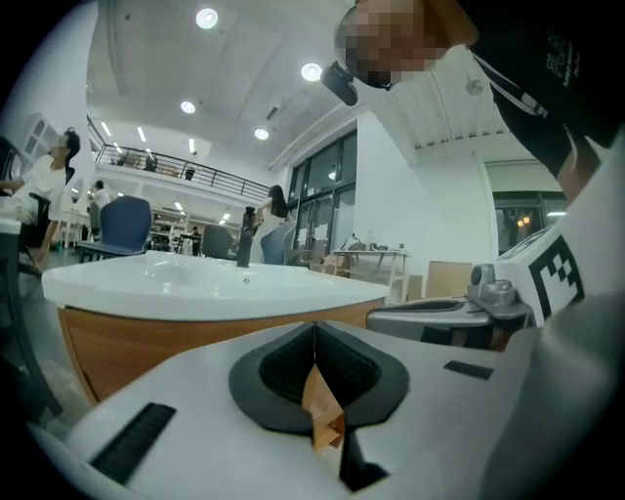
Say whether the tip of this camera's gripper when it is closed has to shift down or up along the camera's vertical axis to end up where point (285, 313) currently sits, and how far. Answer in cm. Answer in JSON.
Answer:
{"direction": "down", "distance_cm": 4.3}

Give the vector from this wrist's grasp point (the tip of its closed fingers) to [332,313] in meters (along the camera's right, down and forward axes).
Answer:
(0.024, 0.056, 0.117)

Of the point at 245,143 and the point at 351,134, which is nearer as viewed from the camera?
the point at 351,134

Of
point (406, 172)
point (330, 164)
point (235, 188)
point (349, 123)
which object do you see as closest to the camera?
point (406, 172)

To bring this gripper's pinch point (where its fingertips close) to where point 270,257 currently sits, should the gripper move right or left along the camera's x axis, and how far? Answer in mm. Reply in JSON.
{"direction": "left", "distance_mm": 361}

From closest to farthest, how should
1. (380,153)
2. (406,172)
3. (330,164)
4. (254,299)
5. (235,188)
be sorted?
(254,299) → (406,172) → (380,153) → (330,164) → (235,188)

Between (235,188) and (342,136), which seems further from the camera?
(235,188)

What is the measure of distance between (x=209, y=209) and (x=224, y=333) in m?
6.372

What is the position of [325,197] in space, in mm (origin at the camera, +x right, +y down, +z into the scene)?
(369, -1468, 4201)

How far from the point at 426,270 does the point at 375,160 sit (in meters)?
2.375

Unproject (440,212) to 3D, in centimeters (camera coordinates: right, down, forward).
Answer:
(190.3, -52.1, 175.0)

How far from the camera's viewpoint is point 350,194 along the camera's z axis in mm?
3545

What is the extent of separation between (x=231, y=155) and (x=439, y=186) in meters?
6.662

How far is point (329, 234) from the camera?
149.60 inches

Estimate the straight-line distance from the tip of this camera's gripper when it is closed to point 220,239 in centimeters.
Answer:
200.9

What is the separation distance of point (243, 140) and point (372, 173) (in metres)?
5.045

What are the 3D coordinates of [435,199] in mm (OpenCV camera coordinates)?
(1877, -735, 1821)

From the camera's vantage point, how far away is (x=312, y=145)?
14.598 ft

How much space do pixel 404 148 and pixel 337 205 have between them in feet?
7.259

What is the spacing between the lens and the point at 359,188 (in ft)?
9.667

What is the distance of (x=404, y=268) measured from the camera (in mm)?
1942

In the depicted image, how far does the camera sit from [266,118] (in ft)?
12.487

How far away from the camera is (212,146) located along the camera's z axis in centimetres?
431.0

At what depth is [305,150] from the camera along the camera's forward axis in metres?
4.751

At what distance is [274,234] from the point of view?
4.002 ft

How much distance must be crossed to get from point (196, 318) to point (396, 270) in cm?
242.4

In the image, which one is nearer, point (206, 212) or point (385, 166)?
point (385, 166)
